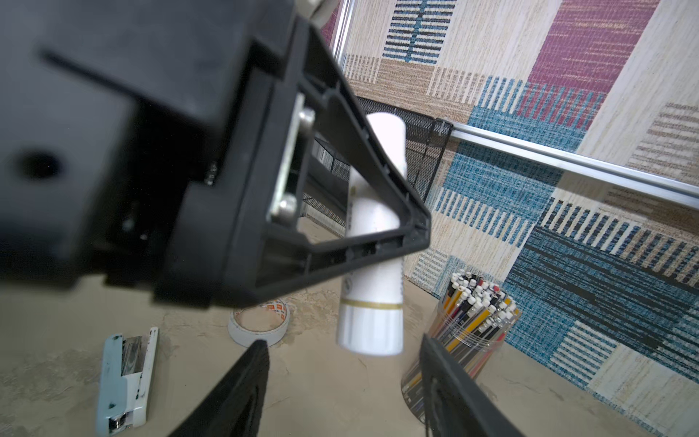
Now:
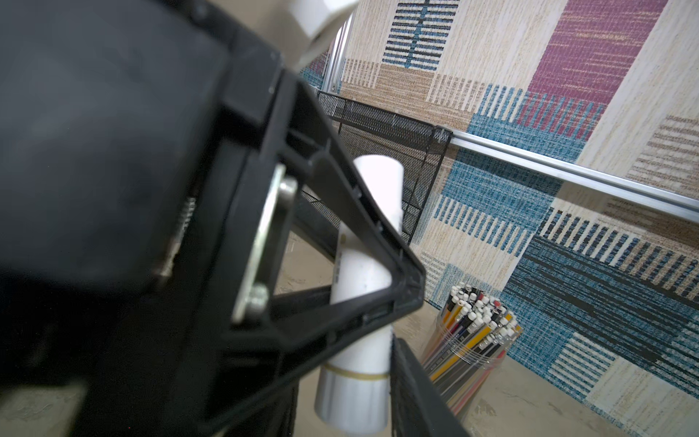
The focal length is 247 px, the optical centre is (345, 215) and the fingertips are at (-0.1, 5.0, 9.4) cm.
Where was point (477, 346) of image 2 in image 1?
[477, 329]
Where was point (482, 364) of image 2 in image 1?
[482, 347]
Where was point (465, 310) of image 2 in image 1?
[465, 295]
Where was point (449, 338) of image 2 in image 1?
[450, 323]
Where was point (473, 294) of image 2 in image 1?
[473, 280]
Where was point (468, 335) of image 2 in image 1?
[467, 319]
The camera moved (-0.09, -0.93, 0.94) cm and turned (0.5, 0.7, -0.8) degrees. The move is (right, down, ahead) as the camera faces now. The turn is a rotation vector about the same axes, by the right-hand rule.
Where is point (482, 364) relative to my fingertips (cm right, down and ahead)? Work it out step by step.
Match in image 1: (482, 347)
Lens distortion: small
Corrected for the turn = (482, 347) rotated by (-0.5, -0.7, 0.8) degrees = (477, 351)
Shift in y = 351 - 364 = -13 px
Pixels from centre = 351 - 215 = 136 px
Depth = (focal length * move down - pixels from centre * move ahead) / shift = (247 * (-0.93) - 136 * 0.94) / (-13) = (-229.71 - 127.84) / (-13) = -357.55 / (-13) = 27.5 cm
Right of the camera ≈ 15.3 cm
Down from the camera ≈ 15.6 cm
From the fingertips = (right, down, depth) - fingertips = (15.3, 15.6, 27.5) - (-0.1, 5.0, 9.4) = (15.4, 10.6, 18.1) cm
Between the fingers? no
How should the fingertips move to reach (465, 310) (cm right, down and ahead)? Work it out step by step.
Match in image 1: (465, 295)
Lens distortion: small
Corrected for the turn = (465, 295) rotated by (-0.5, -0.7, 0.8) degrees = (460, 299)
Shift in y = 299 - 310 = -11 px
Pixels from centre = 299 - 215 = 84 px
Depth = (focal length * move down - pixels from centre * move ahead) / shift = (247 * (-0.93) - 84 * 0.94) / (-11) = (-229.71 - 78.96) / (-11) = -308.67 / (-11) = 28.1 cm
Right of the camera ≈ 13.6 cm
Down from the camera ≈ 10.1 cm
From the fingertips = (right, down, depth) - fingertips = (13.6, 10.1, 28.1) - (-0.1, 5.0, 9.4) = (13.7, 5.1, 18.7) cm
Between the fingers? no
